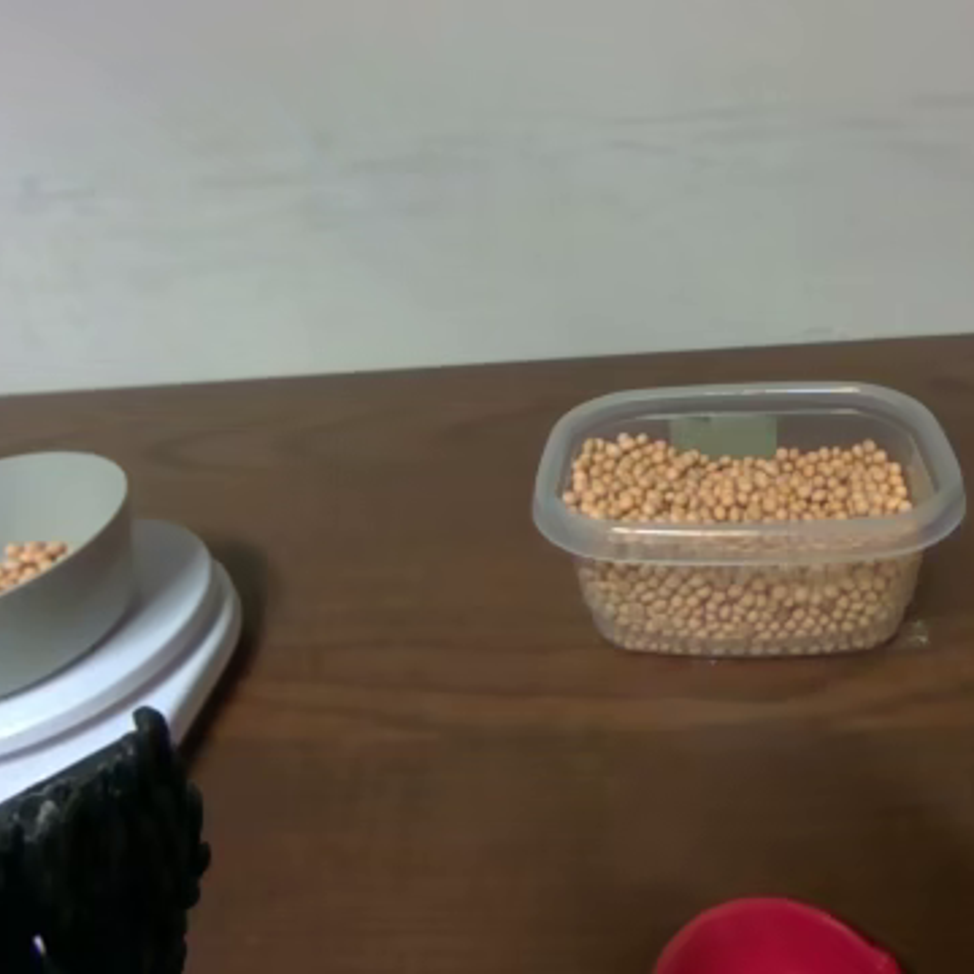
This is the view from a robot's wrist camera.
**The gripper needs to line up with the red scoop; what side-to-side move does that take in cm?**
3.8 cm to the right

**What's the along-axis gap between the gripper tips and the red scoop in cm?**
approximately 8.0 cm

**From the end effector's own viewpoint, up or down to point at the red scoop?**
down

